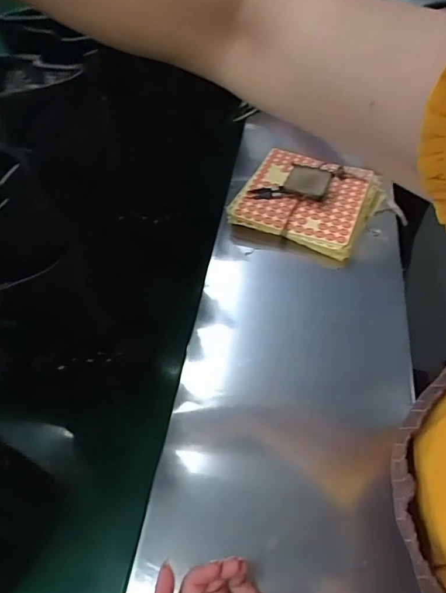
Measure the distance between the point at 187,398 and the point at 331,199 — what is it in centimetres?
41.7

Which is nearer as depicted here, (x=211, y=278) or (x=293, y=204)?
(x=293, y=204)

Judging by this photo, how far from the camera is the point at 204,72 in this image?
12.11 inches

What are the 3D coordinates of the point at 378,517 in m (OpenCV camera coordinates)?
(0.167, 0.237, 0.478)

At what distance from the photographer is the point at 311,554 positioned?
82.3 centimetres

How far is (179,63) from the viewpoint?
304mm

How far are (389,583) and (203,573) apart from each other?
0.228 metres

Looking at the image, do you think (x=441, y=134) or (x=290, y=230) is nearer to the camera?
(x=441, y=134)

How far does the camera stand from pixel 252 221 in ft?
1.968

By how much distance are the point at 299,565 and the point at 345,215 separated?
639 mm

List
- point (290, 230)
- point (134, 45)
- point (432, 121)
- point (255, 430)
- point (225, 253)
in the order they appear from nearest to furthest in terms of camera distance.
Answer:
point (432, 121), point (134, 45), point (290, 230), point (255, 430), point (225, 253)

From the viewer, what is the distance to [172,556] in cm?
82.0

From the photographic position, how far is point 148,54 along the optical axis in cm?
29.8

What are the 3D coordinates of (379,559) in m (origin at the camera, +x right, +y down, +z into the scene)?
(0.160, 0.268, 0.457)

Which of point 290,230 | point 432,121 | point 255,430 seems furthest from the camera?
point 255,430

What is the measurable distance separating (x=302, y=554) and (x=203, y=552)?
0.182m

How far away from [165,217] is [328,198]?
235 millimetres

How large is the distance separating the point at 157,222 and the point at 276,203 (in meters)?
0.175

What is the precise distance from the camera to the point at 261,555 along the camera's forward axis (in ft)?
2.702

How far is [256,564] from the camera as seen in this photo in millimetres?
815

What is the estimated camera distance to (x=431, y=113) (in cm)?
22.3

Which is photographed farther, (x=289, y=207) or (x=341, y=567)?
(x=341, y=567)

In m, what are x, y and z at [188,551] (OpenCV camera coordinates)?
(-0.063, 0.469, 0.823)
